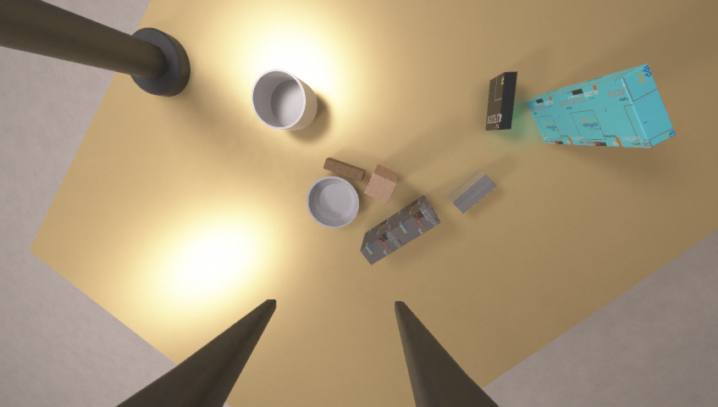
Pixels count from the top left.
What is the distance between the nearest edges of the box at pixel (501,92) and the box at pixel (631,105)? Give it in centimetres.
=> 3.4cm
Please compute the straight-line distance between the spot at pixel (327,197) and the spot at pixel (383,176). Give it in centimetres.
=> 13.7cm
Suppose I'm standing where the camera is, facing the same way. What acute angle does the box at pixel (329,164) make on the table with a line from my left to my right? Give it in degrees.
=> 18°
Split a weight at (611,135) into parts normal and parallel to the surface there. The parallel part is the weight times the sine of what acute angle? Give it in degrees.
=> 90°
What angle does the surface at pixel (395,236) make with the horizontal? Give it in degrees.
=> 0°
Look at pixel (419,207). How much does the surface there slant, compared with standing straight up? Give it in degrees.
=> 0°
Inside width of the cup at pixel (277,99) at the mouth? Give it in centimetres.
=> 6.8cm
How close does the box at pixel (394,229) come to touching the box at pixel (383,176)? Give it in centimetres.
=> 3.9cm
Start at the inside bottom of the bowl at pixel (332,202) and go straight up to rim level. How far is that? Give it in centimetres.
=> 2.0cm
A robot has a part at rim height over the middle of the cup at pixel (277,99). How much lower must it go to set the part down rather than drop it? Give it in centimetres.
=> 5.1cm
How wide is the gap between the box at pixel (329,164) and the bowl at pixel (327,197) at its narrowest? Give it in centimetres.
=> 0.5cm
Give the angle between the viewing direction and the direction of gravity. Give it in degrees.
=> 16°
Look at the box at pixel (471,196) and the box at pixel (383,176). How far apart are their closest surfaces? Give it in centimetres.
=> 8.4cm
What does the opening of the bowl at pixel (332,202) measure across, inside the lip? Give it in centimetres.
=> 7.5cm
